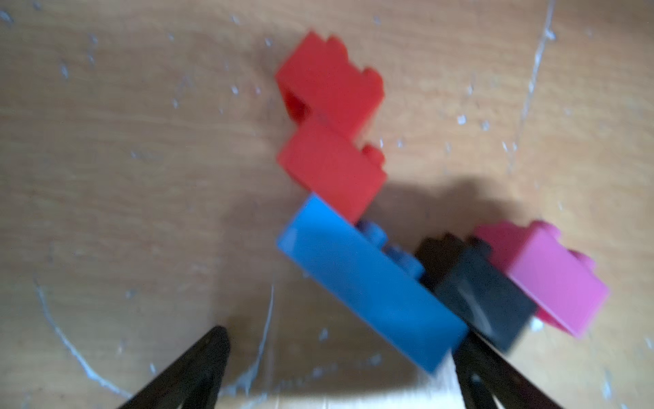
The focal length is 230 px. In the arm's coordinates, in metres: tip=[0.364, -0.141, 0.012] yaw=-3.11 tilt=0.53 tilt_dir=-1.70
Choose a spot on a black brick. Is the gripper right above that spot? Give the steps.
Black brick: pixel (485, 294)
Going straight down, the gripper lands at: (333, 329)
Gap right in the picture ≈ 0.045 m
Gap up in the picture ≈ 0.024 m
Picture right, in the arm's axes = (cos(yaw), sin(yaw)) = (cos(-3.11), sin(-3.11)) = (-1.000, -0.032)
Picture up, in the arm's axes = (-sin(yaw), cos(yaw)) = (0.032, -1.000)
Move = gap right × picture right + gap up × picture up = 0.045 × (-1.000, -0.032) + 0.024 × (0.032, -1.000) = (-0.044, -0.025) m
Target = tip + move = (0.364, -0.141) + (-0.044, -0.025) = (0.320, -0.166) m
Length of the move = √((-0.044)² + (-0.025)²) = 0.051 m
Lined up (within 0.02 m)? 0.051 ≥ 0.02, so no
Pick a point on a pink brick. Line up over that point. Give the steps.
Pink brick: pixel (552, 279)
Going straight down, the gripper lands at: (333, 329)
Gap right in the picture ≈ 0.067 m
Gap up in the picture ≈ 0.027 m
Picture right, in the arm's axes = (cos(yaw), sin(yaw)) = (cos(-3.11), sin(-3.11)) = (-1.000, -0.032)
Picture up, in the arm's axes = (-sin(yaw), cos(yaw)) = (0.032, -1.000)
Move = gap right × picture right + gap up × picture up = 0.067 × (-1.000, -0.032) + 0.027 × (0.032, -1.000) = (-0.066, -0.029) m
Target = tip + move = (0.364, -0.141) + (-0.066, -0.029) = (0.298, -0.170) m
Length of the move = √((-0.066)² + (-0.029)²) = 0.072 m
Already lined up (within 0.02 m)? 0.072 ≥ 0.02, so no
